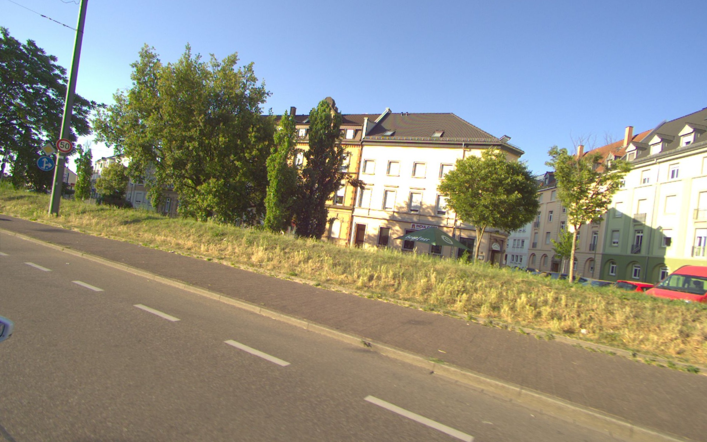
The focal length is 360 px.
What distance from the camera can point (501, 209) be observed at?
1939 cm

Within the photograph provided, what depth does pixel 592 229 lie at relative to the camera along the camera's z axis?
4679cm

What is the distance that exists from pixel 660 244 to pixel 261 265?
42.5 meters

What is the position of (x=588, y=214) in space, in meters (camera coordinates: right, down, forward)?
(8.32, -0.55, 12.93)

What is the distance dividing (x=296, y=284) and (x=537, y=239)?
196 ft

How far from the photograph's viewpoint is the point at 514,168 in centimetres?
2020

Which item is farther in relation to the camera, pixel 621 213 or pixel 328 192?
pixel 621 213

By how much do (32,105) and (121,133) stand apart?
26027 mm

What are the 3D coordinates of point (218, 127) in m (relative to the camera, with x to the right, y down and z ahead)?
(-8.03, -5.81, 21.29)

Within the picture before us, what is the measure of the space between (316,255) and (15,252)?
23.9 feet

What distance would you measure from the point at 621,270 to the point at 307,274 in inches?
1749

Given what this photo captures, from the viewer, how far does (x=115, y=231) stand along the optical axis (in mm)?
13845

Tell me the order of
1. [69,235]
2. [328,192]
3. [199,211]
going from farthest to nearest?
[328,192], [199,211], [69,235]

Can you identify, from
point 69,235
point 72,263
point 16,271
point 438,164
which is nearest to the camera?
point 16,271

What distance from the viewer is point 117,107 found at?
24023 millimetres

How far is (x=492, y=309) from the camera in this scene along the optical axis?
792 cm

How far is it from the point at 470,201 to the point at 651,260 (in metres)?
29.5

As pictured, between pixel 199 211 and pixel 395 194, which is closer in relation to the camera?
pixel 199 211

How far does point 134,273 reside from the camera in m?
7.87

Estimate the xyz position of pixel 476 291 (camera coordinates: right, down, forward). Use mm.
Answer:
(2874, 1369, 8583)

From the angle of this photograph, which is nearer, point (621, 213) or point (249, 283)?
point (249, 283)

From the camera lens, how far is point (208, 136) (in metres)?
22.7

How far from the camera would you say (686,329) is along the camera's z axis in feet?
22.5
